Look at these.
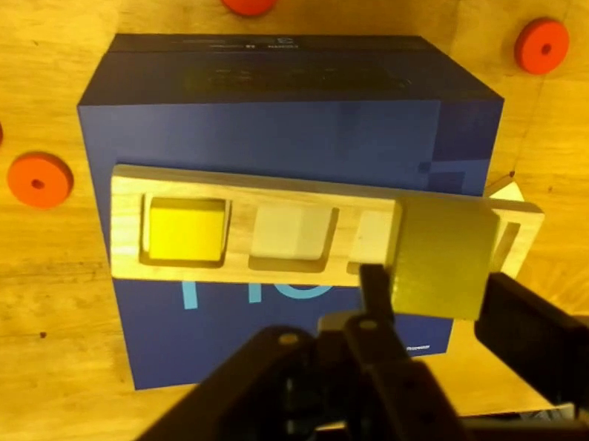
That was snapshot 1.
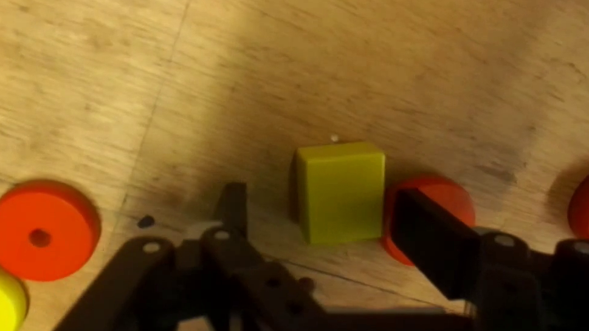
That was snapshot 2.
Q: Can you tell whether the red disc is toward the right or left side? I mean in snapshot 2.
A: left
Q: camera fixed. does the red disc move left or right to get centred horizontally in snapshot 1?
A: left
